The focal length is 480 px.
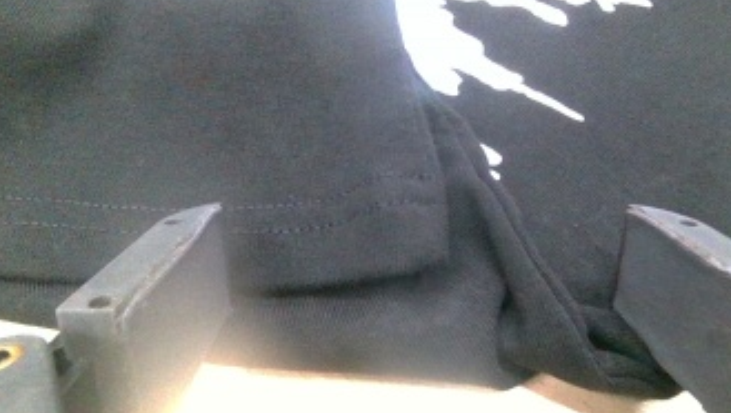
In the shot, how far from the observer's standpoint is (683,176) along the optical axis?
9.7 cm

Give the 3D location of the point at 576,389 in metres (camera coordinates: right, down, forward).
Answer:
(0.037, 0.032, 0.083)

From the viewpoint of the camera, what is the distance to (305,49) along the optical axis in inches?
4.56

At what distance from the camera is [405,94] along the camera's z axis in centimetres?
10.4

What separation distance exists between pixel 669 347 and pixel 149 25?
0.138 metres

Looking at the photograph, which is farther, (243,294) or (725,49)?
(725,49)

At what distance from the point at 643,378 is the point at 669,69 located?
0.077 m

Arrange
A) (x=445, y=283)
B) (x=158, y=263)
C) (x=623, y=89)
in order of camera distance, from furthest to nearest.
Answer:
(x=623, y=89) → (x=445, y=283) → (x=158, y=263)

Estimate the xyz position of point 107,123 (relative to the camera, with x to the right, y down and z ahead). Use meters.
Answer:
(-0.060, -0.019, 0.114)

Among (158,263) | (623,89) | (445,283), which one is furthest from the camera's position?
(623,89)

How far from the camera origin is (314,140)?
10.3cm

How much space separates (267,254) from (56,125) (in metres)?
0.064

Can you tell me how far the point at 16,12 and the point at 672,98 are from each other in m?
0.163

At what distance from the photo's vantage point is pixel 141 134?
0.363ft

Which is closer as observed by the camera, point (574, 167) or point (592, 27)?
point (574, 167)

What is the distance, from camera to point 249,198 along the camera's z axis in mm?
99

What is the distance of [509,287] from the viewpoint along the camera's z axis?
88 mm

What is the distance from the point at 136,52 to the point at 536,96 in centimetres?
10.1

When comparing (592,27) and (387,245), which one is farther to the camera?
(592,27)

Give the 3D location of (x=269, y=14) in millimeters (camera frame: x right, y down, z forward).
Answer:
(-24, -49, 122)

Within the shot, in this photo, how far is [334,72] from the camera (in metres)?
0.111

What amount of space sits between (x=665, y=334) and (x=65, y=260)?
0.358 ft

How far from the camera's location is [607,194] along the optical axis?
0.317 ft
